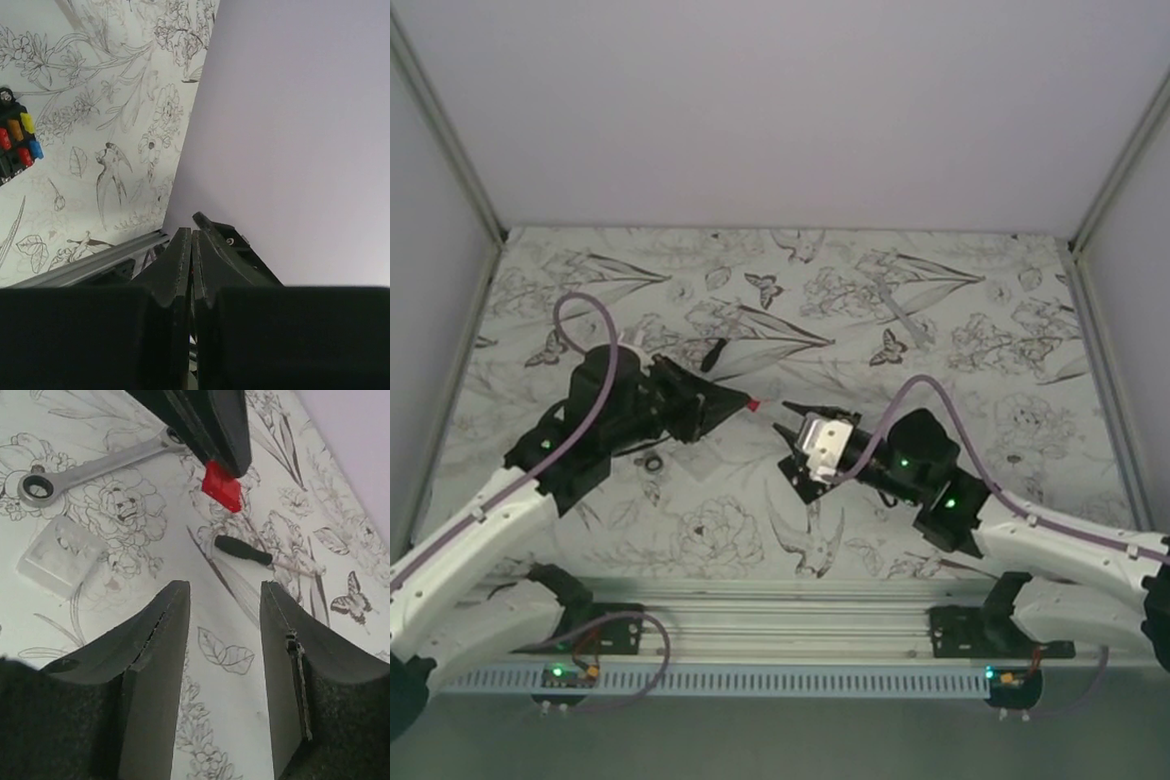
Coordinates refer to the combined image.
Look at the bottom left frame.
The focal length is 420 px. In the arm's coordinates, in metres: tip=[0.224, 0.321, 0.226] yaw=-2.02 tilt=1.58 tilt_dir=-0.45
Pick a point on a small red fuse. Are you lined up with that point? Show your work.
Small red fuse: pixel (222, 484)
Spot straight below the gripper: (49, 733)
Gap right in the image ≈ -0.010 m (measured in the arm's xy plane; from this camera angle, the point appears right of the landing spot)
Gap up in the image ≈ 0.030 m
Image right, in the arm's axes = (cos(yaw), sin(yaw)) = (cos(-2.02), sin(-2.02)) = (-0.434, -0.901)
Image up, in the arm's axes = (-sin(yaw), cos(yaw)) = (0.901, -0.434)
Move = gap right × image right + gap up × image up = -0.010 × (-0.434, -0.901) + 0.030 × (0.901, -0.434) = (0.031, -0.004) m
New position = tip + move = (0.224, 0.321) + (0.031, -0.004) = (0.255, 0.317) m
Length of the move = √(0.031² + (-0.004)²) = 0.031 m
Lined up (within 0.02 m)? 0.031 ≥ 0.02, so no
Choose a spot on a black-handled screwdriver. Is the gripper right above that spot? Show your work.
Black-handled screwdriver: pixel (244, 549)
Spot straight below the gripper: (49, 733)
Gap right in the image ≈ 0.157 m
Gap up in the image ≈ 0.220 m
Image right, in the arm's axes = (cos(yaw), sin(yaw)) = (cos(-2.02), sin(-2.02)) = (-0.434, -0.901)
Image up, in the arm's axes = (-sin(yaw), cos(yaw)) = (0.901, -0.434)
Move = gap right × image right + gap up × image up = 0.157 × (-0.434, -0.901) + 0.220 × (0.901, -0.434) = (0.130, -0.237) m
New position = tip + move = (0.224, 0.321) + (0.130, -0.237) = (0.354, 0.084) m
Length of the move = √(0.130² + (-0.237)²) = 0.270 m
Lined up (within 0.02 m)? 0.270 ≥ 0.02, so no
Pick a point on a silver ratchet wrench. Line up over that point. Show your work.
Silver ratchet wrench: pixel (89, 475)
Spot straight below the gripper: (49, 733)
Gap right in the image ≈ -0.028 m (measured in the arm's xy plane; from this camera angle, the point appears right of the landing spot)
Gap up in the image ≈ 0.241 m
Image right, in the arm's axes = (cos(yaw), sin(yaw)) = (cos(-2.02), sin(-2.02)) = (-0.434, -0.901)
Image up, in the arm's axes = (-sin(yaw), cos(yaw)) = (0.901, -0.434)
Move = gap right × image right + gap up × image up = -0.028 × (-0.434, -0.901) + 0.241 × (0.901, -0.434) = (0.229, -0.079) m
New position = tip + move = (0.224, 0.321) + (0.229, -0.079) = (0.453, 0.242) m
Length of the move = √(0.229² + (-0.079)²) = 0.242 m
Lined up already (within 0.02 m)? 0.242 ≥ 0.02, so no
